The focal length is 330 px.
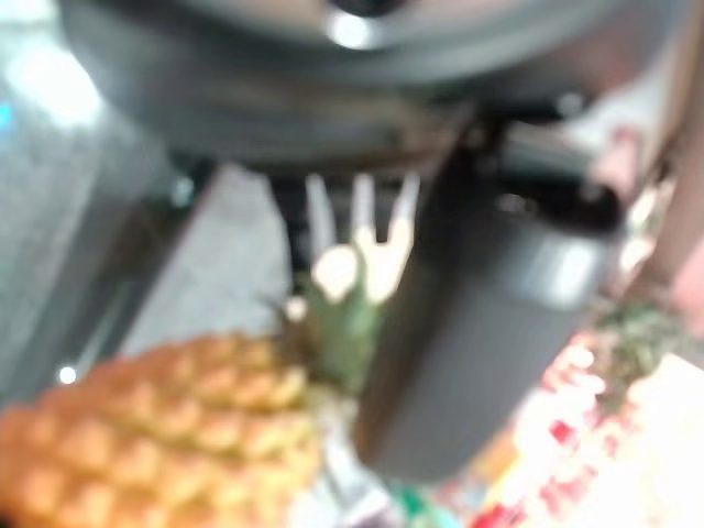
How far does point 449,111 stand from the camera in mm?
60

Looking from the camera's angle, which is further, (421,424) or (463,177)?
(421,424)

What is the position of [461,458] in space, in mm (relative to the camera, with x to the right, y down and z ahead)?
(22, 42, 78)

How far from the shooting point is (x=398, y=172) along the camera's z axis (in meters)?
0.084

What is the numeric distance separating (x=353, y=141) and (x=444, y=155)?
20 mm

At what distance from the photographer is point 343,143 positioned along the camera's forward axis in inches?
2.77

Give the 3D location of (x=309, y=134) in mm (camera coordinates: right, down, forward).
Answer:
(-12, -29, 69)

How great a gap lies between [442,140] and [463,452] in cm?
7.0

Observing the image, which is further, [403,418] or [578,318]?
[403,418]

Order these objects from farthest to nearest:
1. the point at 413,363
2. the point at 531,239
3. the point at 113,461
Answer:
1. the point at 113,461
2. the point at 413,363
3. the point at 531,239

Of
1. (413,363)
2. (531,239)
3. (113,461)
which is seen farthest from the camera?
(113,461)

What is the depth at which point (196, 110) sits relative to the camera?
0.209ft

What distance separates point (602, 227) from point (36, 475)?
14.6 cm

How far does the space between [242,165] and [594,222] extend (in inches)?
3.00

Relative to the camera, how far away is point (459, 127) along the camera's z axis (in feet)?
0.208

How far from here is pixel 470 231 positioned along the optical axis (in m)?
0.046

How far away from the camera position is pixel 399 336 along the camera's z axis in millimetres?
65

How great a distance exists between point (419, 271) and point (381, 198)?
0.113 m

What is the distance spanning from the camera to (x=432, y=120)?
6.3 cm

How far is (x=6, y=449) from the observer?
0.311 feet

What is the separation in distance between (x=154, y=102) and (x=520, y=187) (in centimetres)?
6.6

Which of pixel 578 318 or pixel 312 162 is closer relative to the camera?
pixel 578 318

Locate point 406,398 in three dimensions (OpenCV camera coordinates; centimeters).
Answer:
(0.8, 2.6, 7.0)
